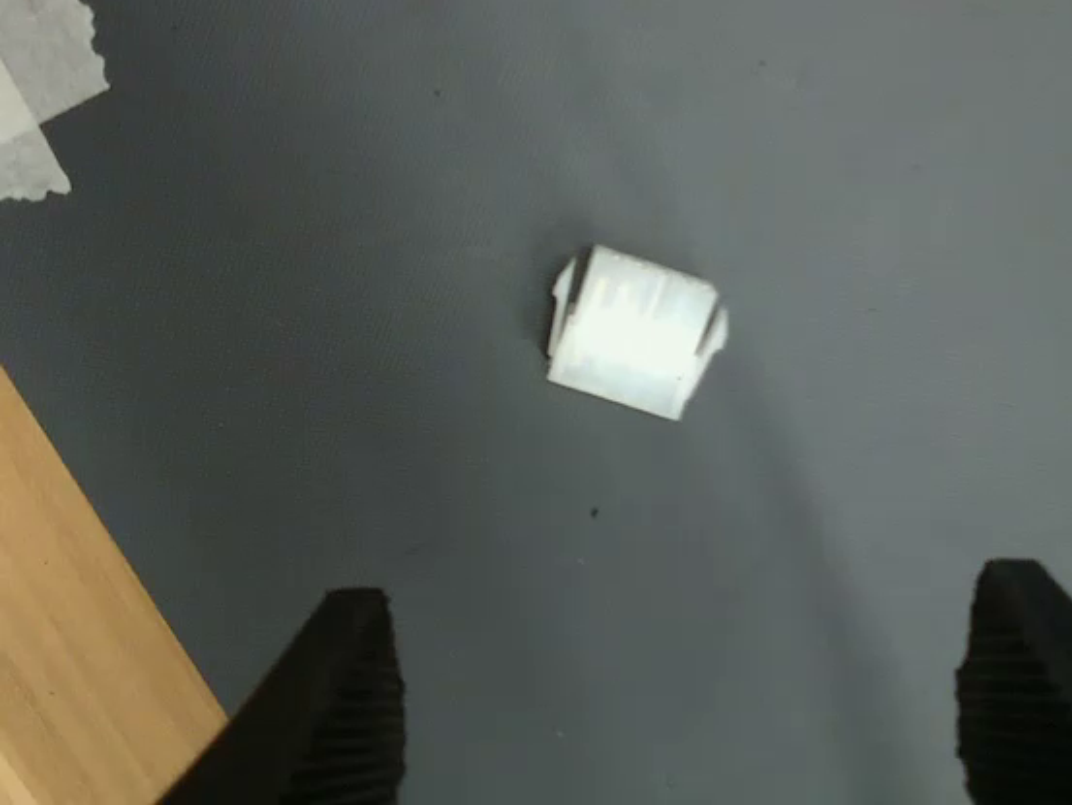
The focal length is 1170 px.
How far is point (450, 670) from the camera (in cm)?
22.8
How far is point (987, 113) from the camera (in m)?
0.208
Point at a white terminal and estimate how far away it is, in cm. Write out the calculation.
Location: (632, 332)
Edges: (552, 305), (712, 359)
Size in the image = sqrt((712 - 552)^2 + (359 - 305)^2) = 169 px
True size ≈ 3.0 cm
Distance = focal length * true size / size in the image = 1170 * 3.0 / 169 = 20.8 cm
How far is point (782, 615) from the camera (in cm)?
22.7
